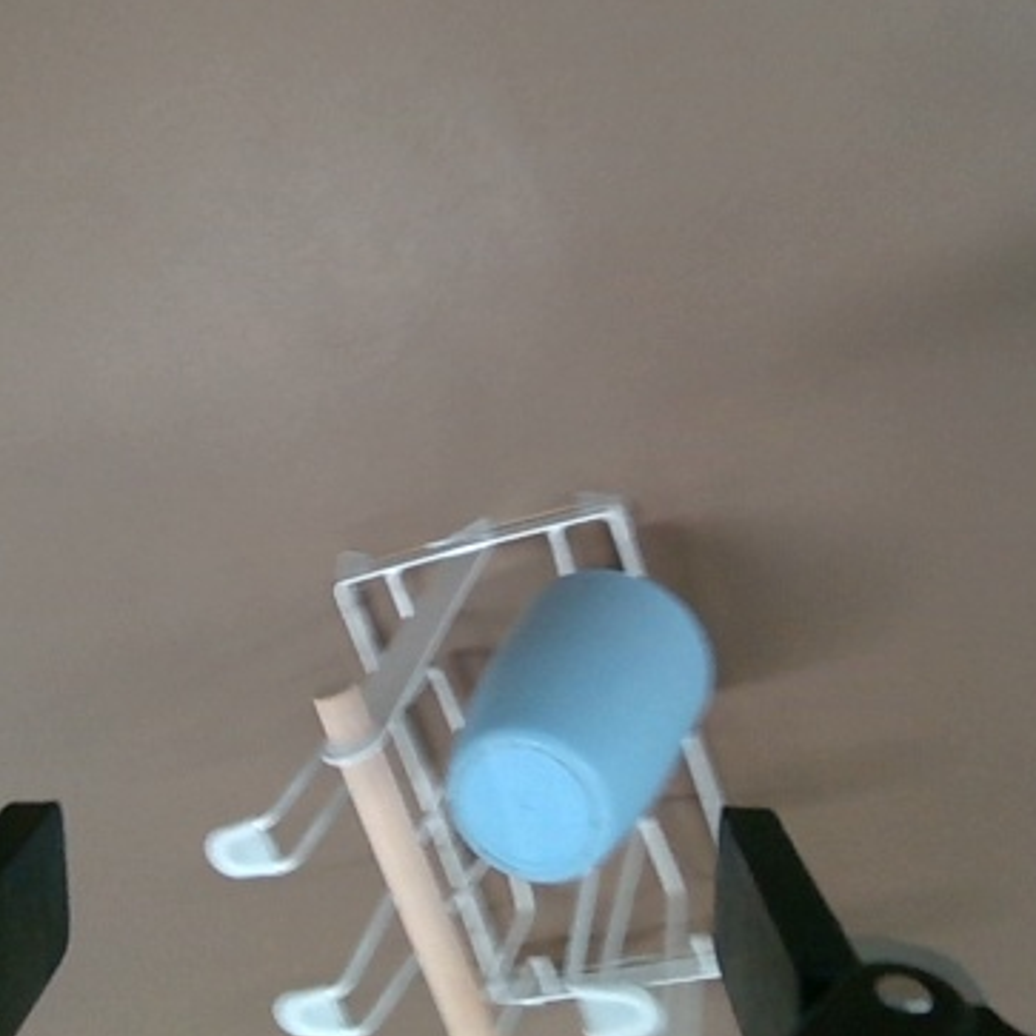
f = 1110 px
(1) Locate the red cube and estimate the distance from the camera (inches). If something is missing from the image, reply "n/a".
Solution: n/a
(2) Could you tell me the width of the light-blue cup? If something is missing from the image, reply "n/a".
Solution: ~3 inches
